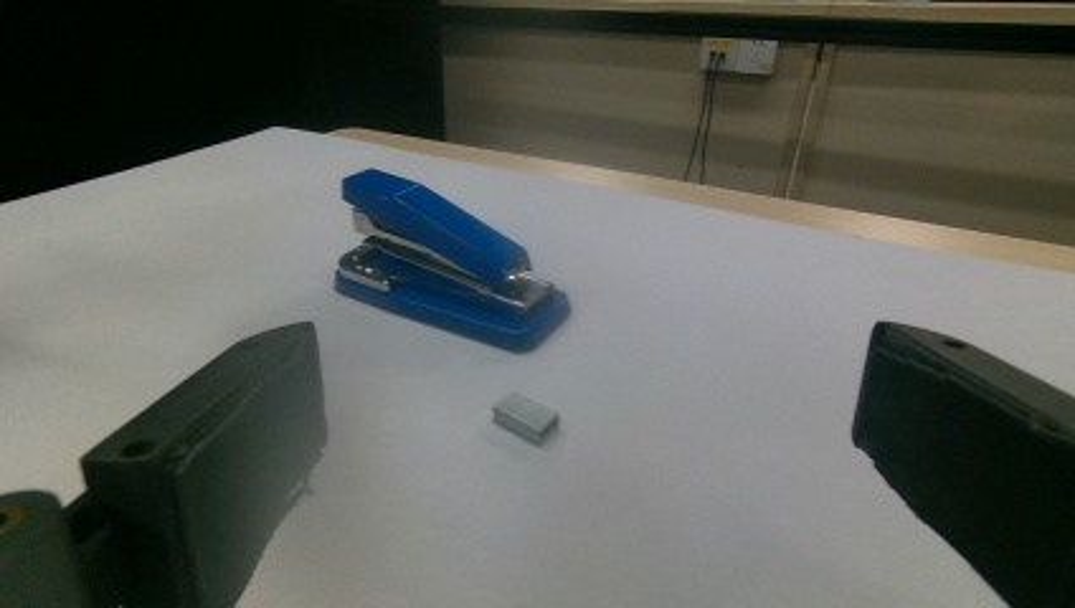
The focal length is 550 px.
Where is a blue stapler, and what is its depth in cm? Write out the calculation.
Location: (434, 267)
Edge pixels: (430, 322), (466, 214)
Size in the image = √((466 - 430)² + (322 - 214)²) = 114 px
Real size ≈ 5.8 cm
Distance from the camera = focal length · real size / size in the image = 550 · 5.8 / 114 = 28.0 cm
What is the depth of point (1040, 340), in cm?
25.9
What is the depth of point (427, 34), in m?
1.275
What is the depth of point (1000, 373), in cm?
7.0
